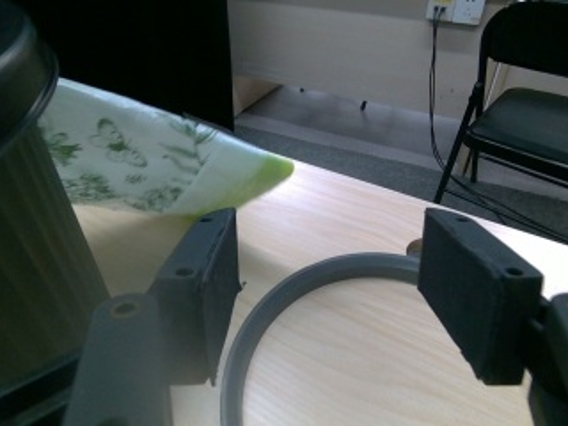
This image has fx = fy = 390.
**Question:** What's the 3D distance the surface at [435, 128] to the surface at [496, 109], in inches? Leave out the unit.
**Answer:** 19.0

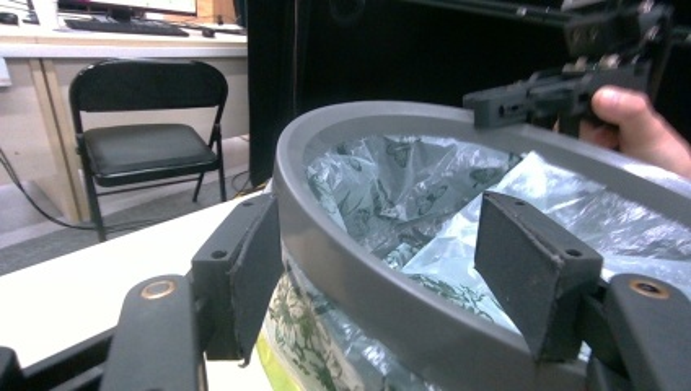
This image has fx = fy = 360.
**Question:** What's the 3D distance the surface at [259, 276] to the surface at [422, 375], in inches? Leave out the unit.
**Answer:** 2.3

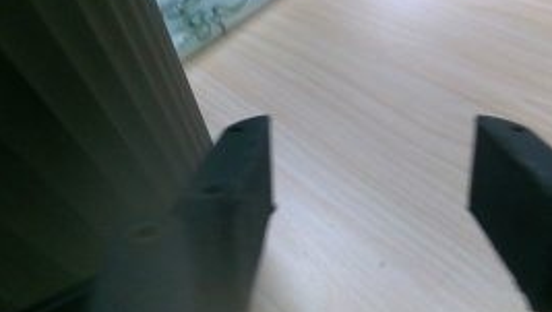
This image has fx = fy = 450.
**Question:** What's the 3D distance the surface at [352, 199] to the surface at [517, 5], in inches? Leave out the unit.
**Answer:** 8.3

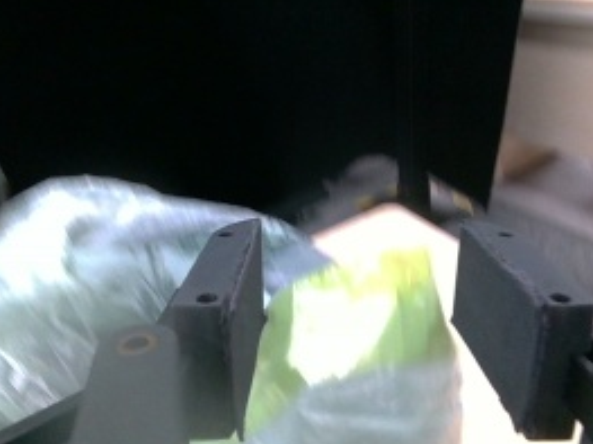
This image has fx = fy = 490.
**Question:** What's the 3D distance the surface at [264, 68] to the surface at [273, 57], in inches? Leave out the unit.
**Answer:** 1.7

